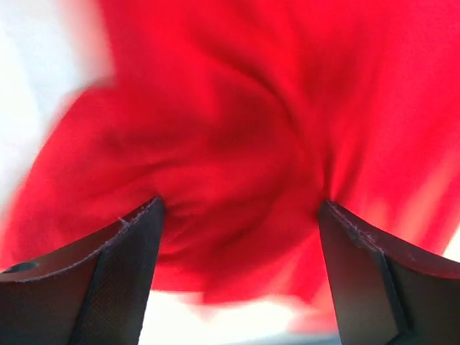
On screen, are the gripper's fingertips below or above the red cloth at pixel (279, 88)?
below

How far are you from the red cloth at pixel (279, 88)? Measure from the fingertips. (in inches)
2.1 in

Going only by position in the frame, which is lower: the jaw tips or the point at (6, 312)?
the point at (6, 312)

